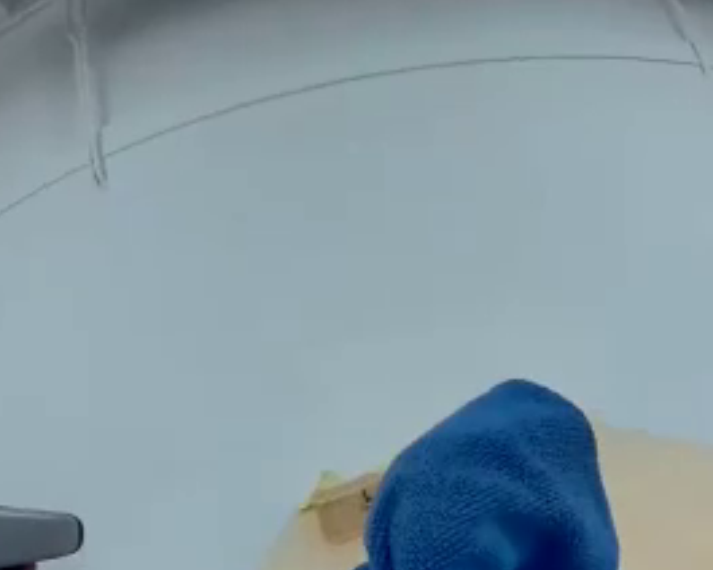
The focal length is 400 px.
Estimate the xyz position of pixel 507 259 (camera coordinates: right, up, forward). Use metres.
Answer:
(0.499, 0.101, 1.334)

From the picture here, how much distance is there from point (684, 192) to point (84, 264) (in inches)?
90.95

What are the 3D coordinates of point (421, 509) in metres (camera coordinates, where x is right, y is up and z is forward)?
(0.014, -0.052, 0.085)

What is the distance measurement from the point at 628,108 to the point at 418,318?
1.273m

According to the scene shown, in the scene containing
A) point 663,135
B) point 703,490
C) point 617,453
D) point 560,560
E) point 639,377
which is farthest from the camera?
point 663,135

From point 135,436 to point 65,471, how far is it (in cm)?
34.2

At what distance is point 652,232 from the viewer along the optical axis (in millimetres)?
1343

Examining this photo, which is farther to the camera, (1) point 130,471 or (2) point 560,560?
(1) point 130,471

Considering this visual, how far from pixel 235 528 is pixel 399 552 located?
135.6 centimetres

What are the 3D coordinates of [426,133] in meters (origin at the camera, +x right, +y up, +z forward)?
(0.233, 0.547, 1.466)

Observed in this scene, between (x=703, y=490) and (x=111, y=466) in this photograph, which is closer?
(x=703, y=490)

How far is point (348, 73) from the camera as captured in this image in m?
1.548

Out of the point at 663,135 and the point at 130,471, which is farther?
the point at 663,135

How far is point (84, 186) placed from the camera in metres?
1.519

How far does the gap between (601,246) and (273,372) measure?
1.219 metres

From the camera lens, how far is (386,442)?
3.945 ft

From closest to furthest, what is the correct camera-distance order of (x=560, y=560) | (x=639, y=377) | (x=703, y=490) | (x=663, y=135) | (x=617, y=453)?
(x=560, y=560), (x=703, y=490), (x=617, y=453), (x=639, y=377), (x=663, y=135)

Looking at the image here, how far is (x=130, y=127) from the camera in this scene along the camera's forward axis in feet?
5.139

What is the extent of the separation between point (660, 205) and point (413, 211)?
982 millimetres

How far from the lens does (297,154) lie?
1.470 m

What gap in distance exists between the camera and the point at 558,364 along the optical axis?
4.047ft

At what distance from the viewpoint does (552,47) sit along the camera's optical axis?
156.6cm

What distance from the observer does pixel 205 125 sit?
1533 millimetres
